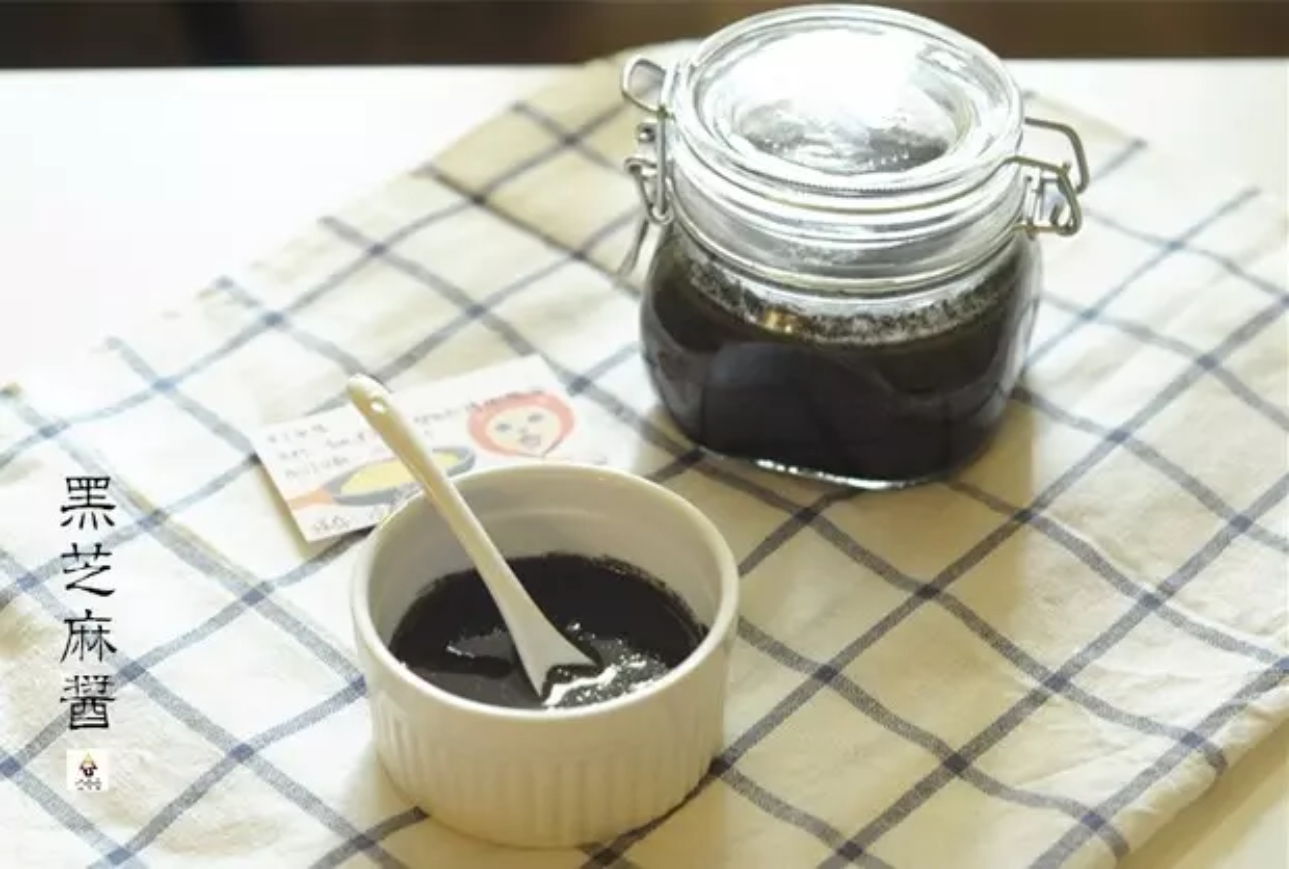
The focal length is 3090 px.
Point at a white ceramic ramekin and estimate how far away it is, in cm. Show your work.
Pixel: (560, 743)
Edges: (502, 843), (601, 468)
Apparent size = sqrt((601 - 502)^2 + (843 - 468)^2) = 388 px
Physical size: about 9.0 cm
Depth = focal length * physical size / apparent size = 3090 * 9.0 / 388 = 71.7 cm
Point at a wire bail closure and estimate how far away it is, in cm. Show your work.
Pixel: (655, 167)
Edges: (626, 159), (1084, 188)
Apparent size = sqrt((1084 - 626)^2 + (188 - 159)^2) = 459 px
Physical size: about 12.3 cm
Depth = focal length * physical size / apparent size = 3090 * 12.3 / 459 = 82.8 cm
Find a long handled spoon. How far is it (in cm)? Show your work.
Pixel: (472, 537)
Edges: (356, 375), (560, 666)
Apparent size = sqrt((560 - 356)^2 + (666 - 375)^2) = 355 px
Physical size: about 8.3 cm
Depth = focal length * physical size / apparent size = 3090 * 8.3 / 355 = 72.2 cm
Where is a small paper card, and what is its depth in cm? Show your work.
Pixel: (450, 418)
Edges: (275, 485), (570, 402)
Apparent size = sqrt((570 - 275)^2 + (485 - 402)^2) = 306 px
Physical size: about 8.3 cm
Depth = focal length * physical size / apparent size = 3090 * 8.3 / 306 = 83.8 cm
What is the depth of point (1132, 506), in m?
0.819
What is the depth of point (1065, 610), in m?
0.786
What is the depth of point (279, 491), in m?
0.819
